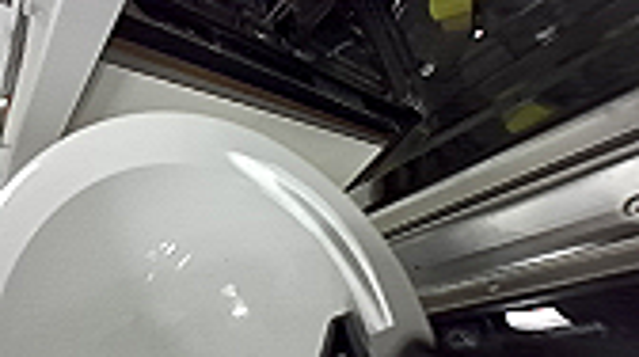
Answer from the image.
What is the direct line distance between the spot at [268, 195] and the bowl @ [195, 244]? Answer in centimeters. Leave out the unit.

6.2

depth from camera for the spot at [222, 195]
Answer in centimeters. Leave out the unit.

21.5

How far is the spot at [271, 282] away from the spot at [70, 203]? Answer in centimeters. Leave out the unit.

12.9

